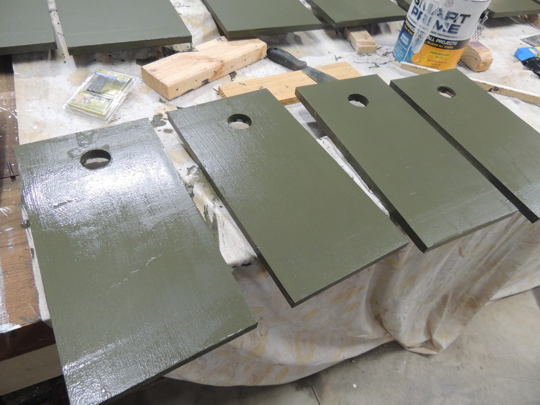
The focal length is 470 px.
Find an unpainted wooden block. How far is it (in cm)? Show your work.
Location: (287, 83)
Edge pixels: (219, 94), (356, 70)
Apparent size = √((356 − 219)² + (94 − 70)²) = 139 px
Real size ≈ 23.0 cm
Depth = focal length × real size / apparent size = 470 × 23.0 / 139 = 77.8 cm
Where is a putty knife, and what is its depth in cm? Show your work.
Location: (297, 65)
Edge pixels: (267, 50), (333, 81)
Apparent size = √((333 − 267)² + (81 − 50)²) = 73 px
Real size ≈ 13.0 cm
Depth = focal length × real size / apparent size = 470 × 13.0 / 73 = 83.7 cm
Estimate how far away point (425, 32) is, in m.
0.821
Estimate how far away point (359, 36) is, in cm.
93.8
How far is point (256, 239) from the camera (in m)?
0.534
